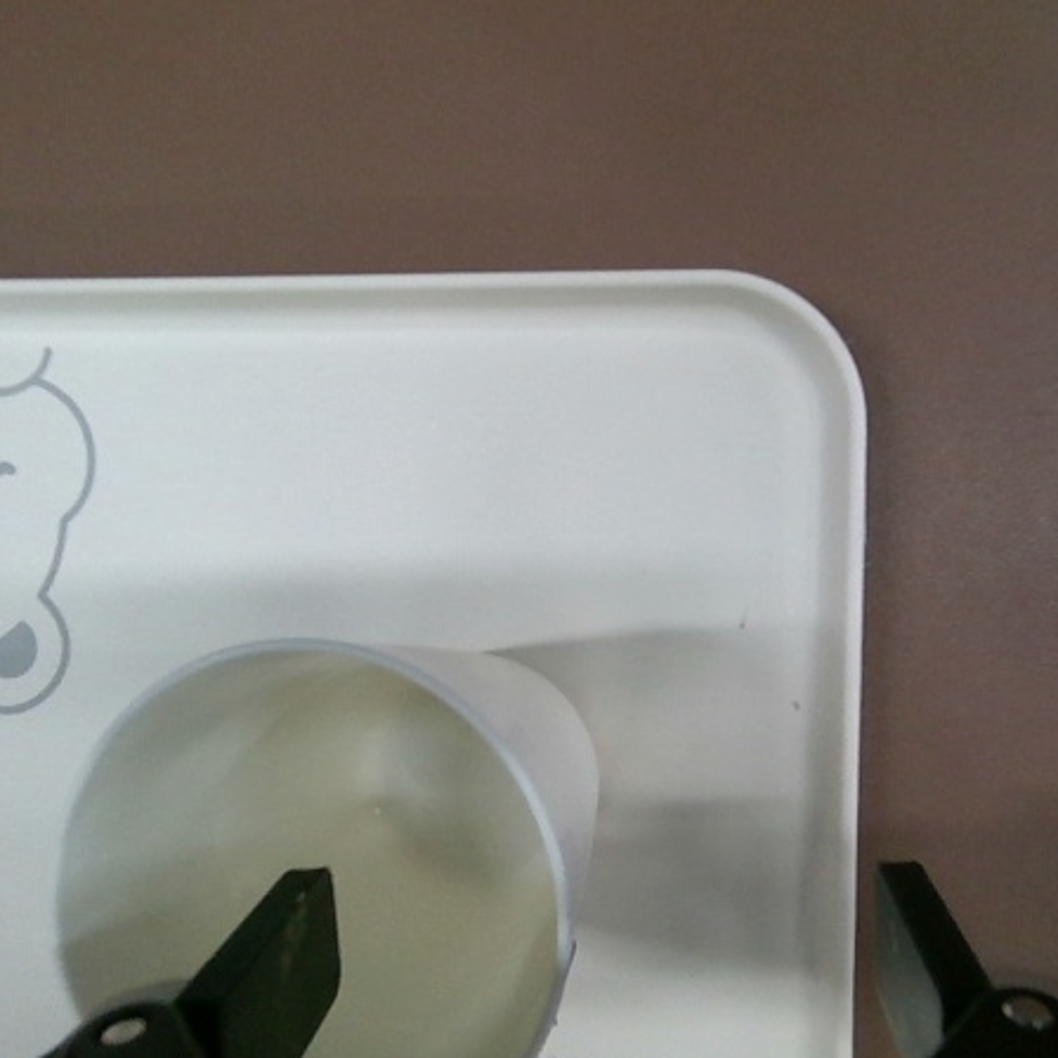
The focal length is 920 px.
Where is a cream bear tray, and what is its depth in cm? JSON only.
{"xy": [593, 478], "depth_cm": 20.9}
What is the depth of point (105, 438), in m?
0.223
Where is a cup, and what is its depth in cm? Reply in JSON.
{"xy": [426, 773], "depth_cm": 21.1}
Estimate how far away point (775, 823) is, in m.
0.203
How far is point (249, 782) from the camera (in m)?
0.173
